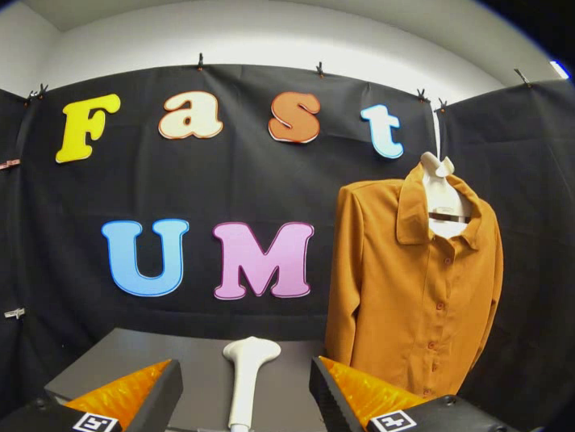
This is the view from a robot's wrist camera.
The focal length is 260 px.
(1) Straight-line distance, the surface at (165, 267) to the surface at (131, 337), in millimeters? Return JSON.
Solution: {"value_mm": 356}
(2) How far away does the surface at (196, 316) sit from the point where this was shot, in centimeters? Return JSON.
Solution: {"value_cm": 82.5}
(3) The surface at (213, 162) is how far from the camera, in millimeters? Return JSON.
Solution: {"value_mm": 859}
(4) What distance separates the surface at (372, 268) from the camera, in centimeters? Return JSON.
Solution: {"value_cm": 39.4}
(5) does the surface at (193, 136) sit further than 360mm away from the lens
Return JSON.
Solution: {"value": true}
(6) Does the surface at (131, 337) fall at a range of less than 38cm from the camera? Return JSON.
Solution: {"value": false}
